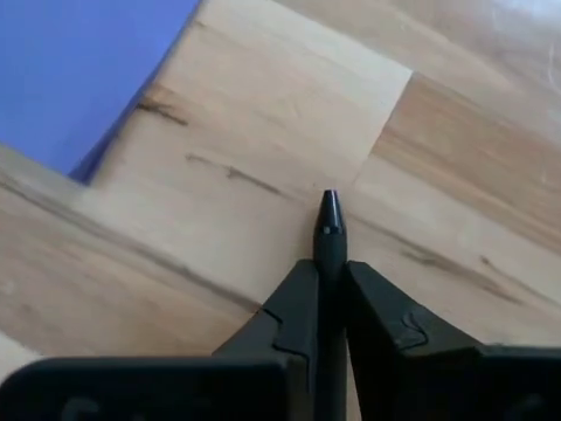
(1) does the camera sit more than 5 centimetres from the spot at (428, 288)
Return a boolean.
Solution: true
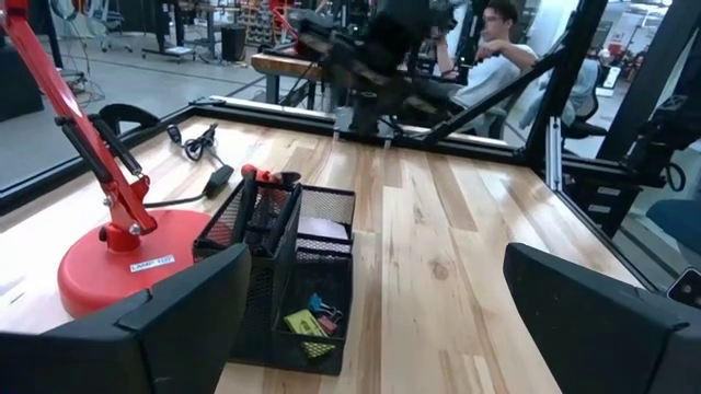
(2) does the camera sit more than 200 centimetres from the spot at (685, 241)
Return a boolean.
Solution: false
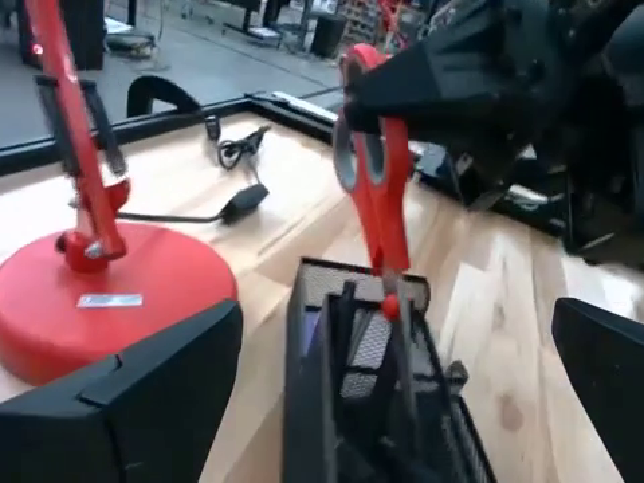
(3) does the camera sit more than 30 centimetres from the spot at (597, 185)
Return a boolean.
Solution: false
